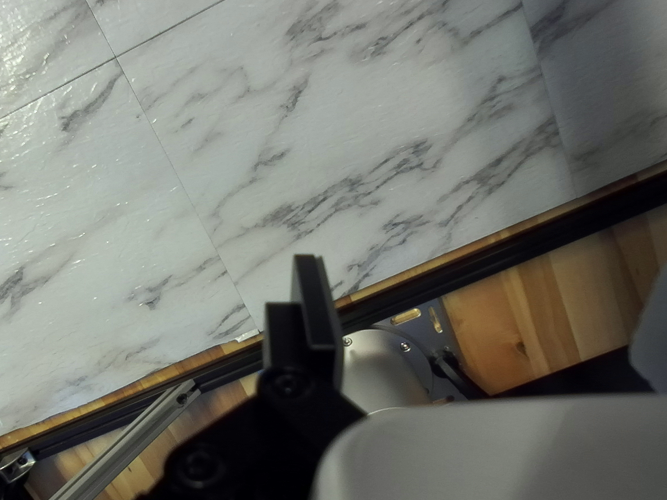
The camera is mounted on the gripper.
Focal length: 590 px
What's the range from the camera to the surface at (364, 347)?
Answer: 21.8 inches
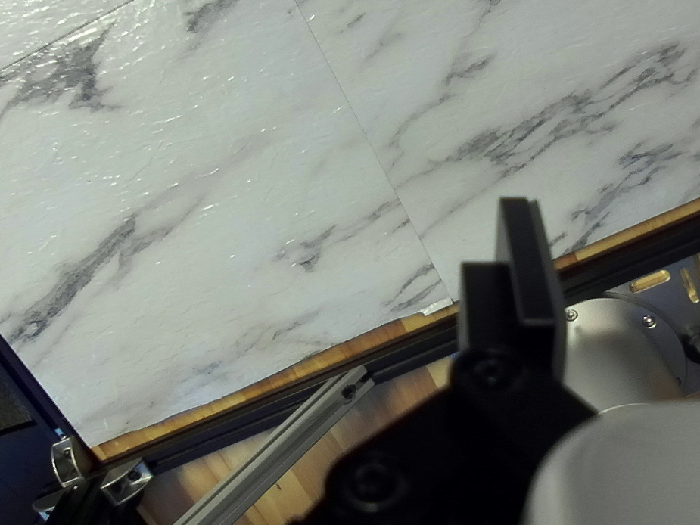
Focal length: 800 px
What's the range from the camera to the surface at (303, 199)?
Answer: 21.4 inches
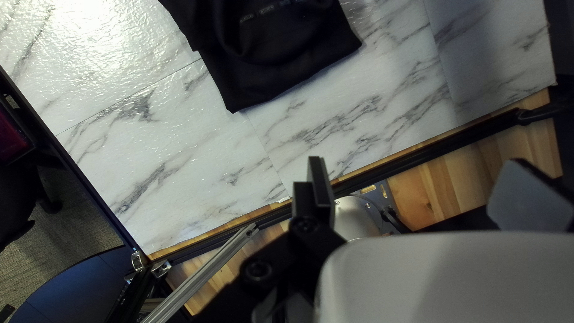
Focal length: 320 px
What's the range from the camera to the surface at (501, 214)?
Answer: 5.6 inches
